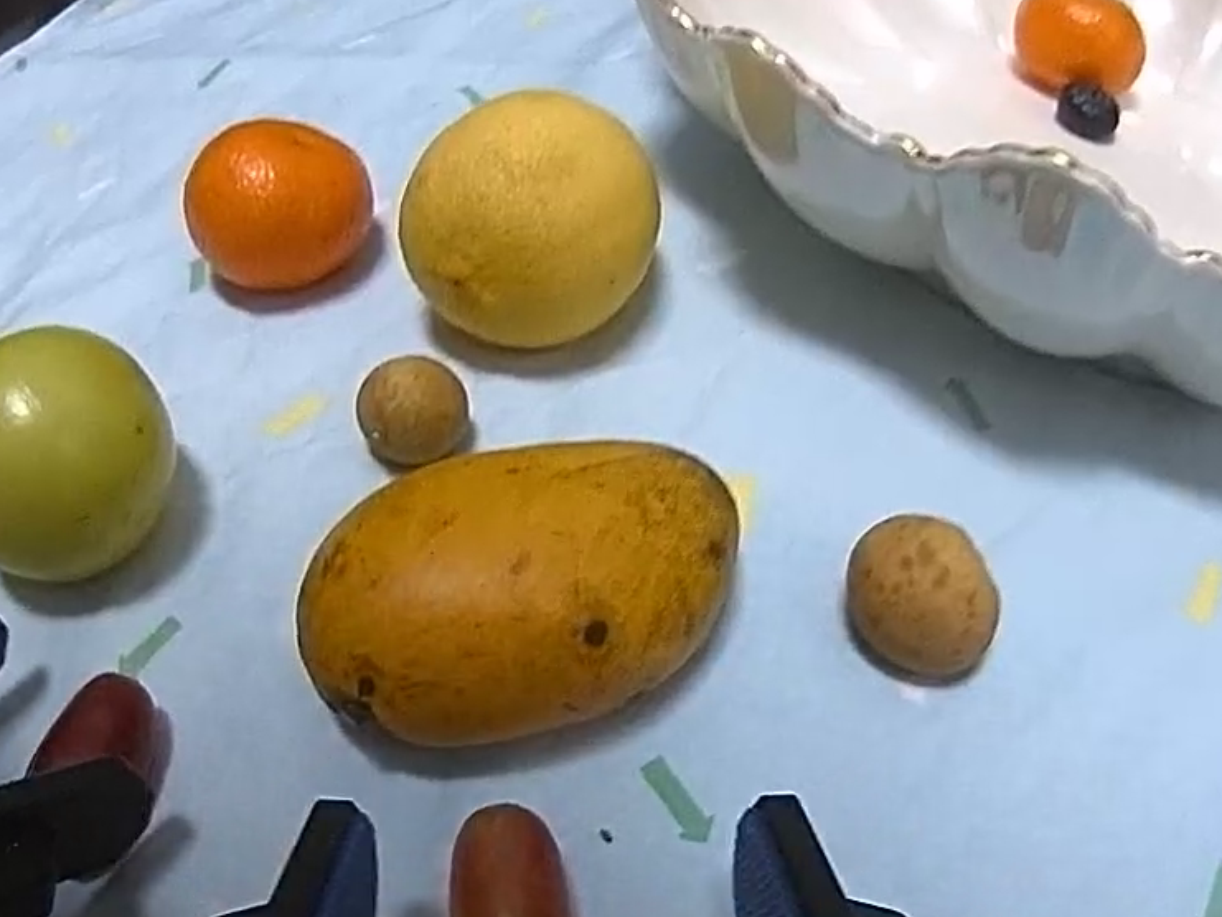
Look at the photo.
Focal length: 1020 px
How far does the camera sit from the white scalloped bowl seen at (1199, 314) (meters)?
~0.153 m
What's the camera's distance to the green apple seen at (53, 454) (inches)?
~6.3 in
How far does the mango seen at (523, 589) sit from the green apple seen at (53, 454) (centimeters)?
~8.6 cm
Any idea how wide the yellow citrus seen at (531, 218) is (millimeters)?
~56 mm
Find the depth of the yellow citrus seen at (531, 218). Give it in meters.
~0.189 m
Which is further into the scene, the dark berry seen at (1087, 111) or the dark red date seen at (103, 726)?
the dark berry
